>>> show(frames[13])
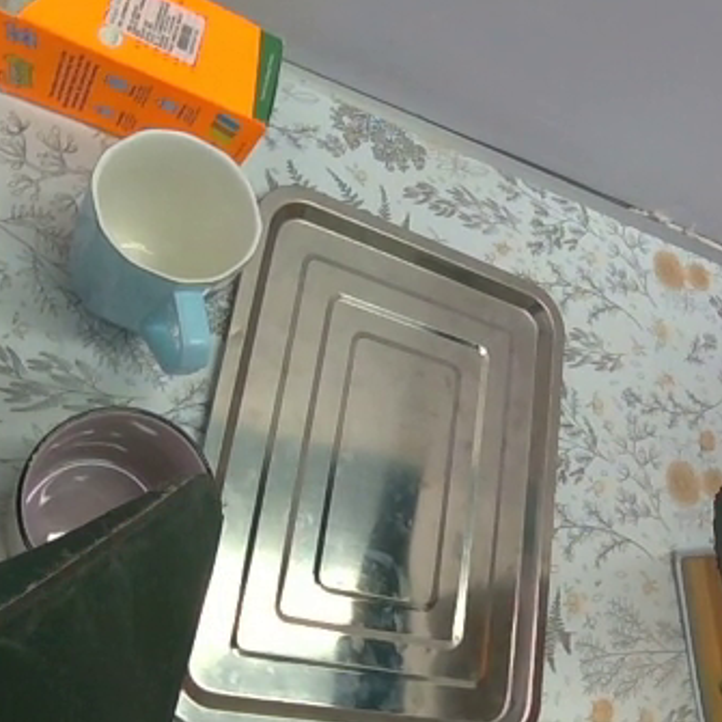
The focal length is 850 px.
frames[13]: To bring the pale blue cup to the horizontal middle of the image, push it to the right.
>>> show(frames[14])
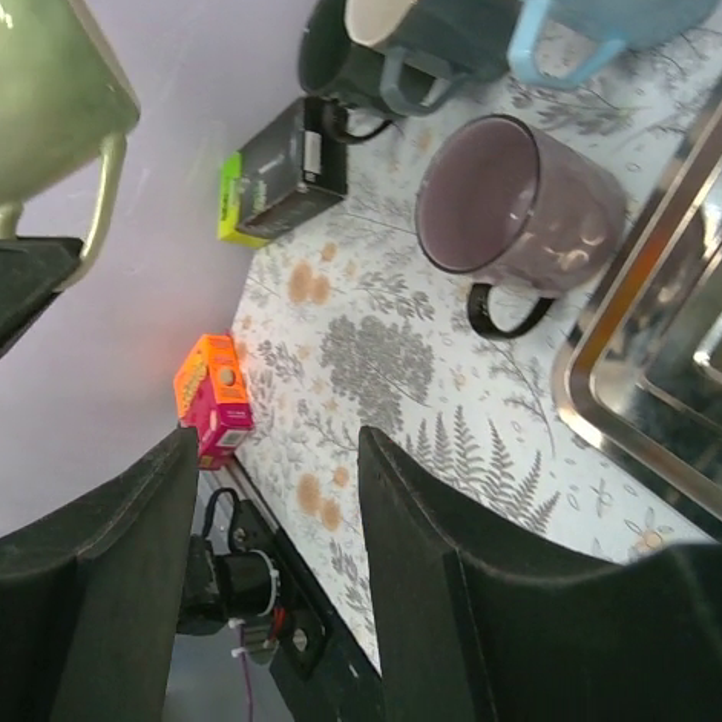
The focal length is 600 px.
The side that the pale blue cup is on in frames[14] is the right.
